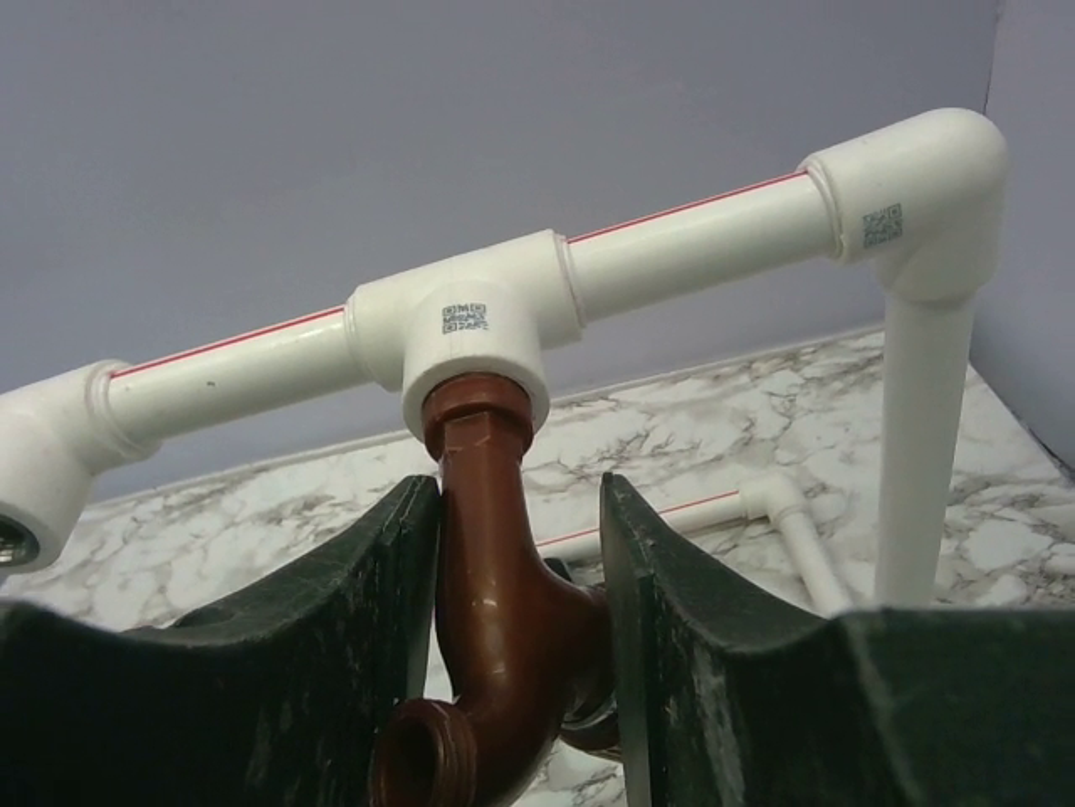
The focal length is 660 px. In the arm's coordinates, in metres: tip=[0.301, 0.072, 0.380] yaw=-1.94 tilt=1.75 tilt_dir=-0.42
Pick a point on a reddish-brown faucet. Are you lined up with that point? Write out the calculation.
Reddish-brown faucet: at (524, 634)
Going straight down, the gripper lands at: (516, 494)
Offset right in the image ≈ 0.004 m
Offset up in the image ≈ -0.039 m
Image right, in the arm's axes = (cos(yaw), sin(yaw)) = (cos(-1.94), sin(-1.94)) = (-0.361, -0.933)
Image up, in the arm's axes = (-sin(yaw), cos(yaw)) = (0.933, -0.361)
Move = offset right · image right + offset up · image up = 0.004 · (-0.361, -0.933) + (-0.039) · (0.933, -0.361) = (-0.038, 0.010) m
New position = tip + move = (0.301, 0.072) + (-0.038, 0.010) = (0.263, 0.082) m
Length of the move = √((-0.038)² + 0.010²) = 0.039 m
Lined up (within 0.02 m)? 0.039 ≥ 0.02, so no
